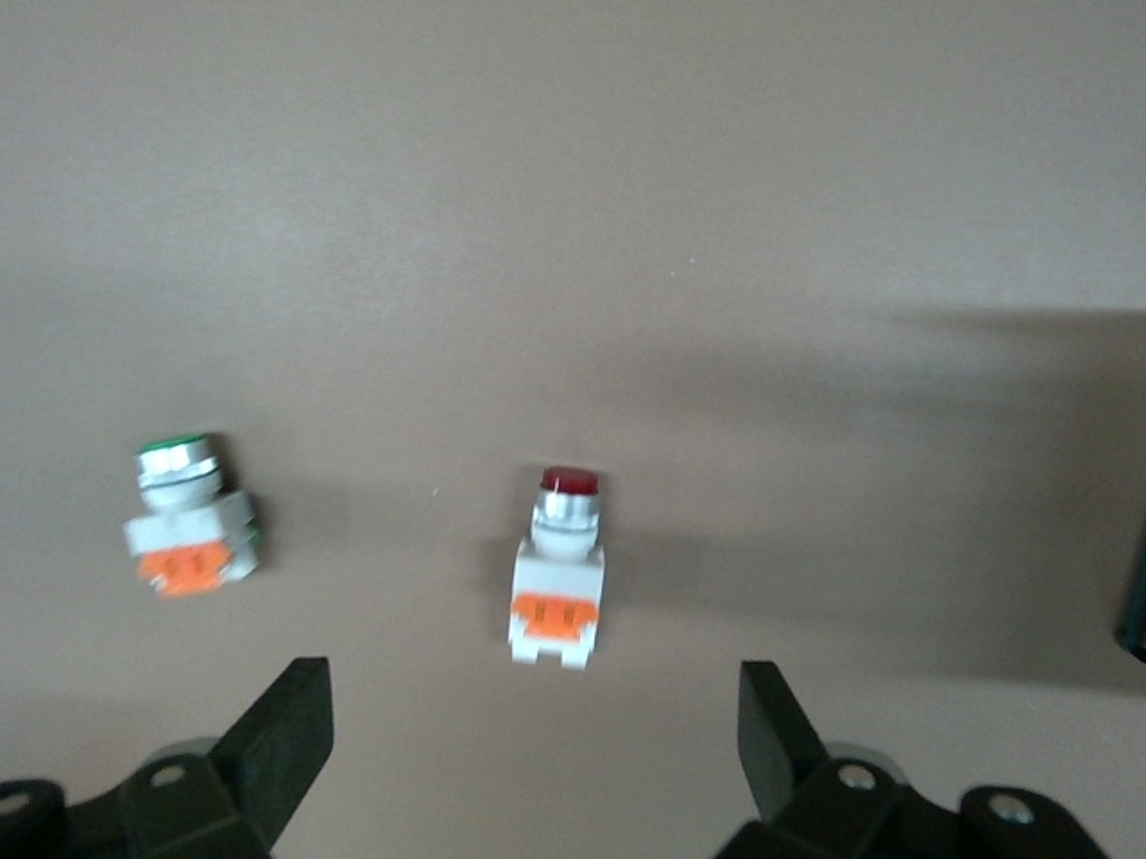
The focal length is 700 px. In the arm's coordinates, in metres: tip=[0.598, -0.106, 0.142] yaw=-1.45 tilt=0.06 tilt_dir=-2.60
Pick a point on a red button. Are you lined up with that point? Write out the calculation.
Red button: at (559, 573)
Where the gripper would land: (546, 545)
Gap right in the picture ~ 0.005 m
Gap up in the picture ~ -0.012 m
Picture right, in the arm's axes = (cos(yaw), sin(yaw)) = (cos(-1.45), sin(-1.45)) = (0.121, -0.993)
Picture up, in the arm's axes = (-sin(yaw), cos(yaw)) = (0.993, 0.121)
Move = gap right * picture right + gap up * picture up = 0.005 * (0.121, -0.993) + (-0.012) * (0.993, 0.121) = (-0.011, -0.006) m
Goal = tip + move = (0.598, -0.106) + (-0.011, -0.006) = (0.587, -0.112) m
Length of the move = sqrt((-0.011)**2 + (-0.006)**2) = 0.013 m
Lined up (within 0.02 m)? 0.013 < 0.02, so yes
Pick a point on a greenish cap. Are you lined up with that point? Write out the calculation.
Greenish cap: at (174, 442)
Where the gripper would land: (546, 545)
Gap right in the picture ~ -0.153 m
Gap up in the picture ~ 0.045 m
Picture right, in the arm's axes = (cos(yaw), sin(yaw)) = (cos(-1.45), sin(-1.45)) = (0.121, -0.993)
Picture up, in the arm's axes = (-sin(yaw), cos(yaw)) = (0.993, 0.121)
Move = gap right * picture right + gap up * picture up = -0.153 * (0.121, -0.993) + 0.045 * (0.993, 0.121) = (0.026, 0.157) m
Goal = tip + move = (0.598, -0.106) + (0.026, 0.157) = (0.624, 0.051) m
Length of the move = sqrt(0.026**2 + 0.157**2) = 0.159 m
Lined up (within 0.02 m)? 0.159 >= 0.02, so no
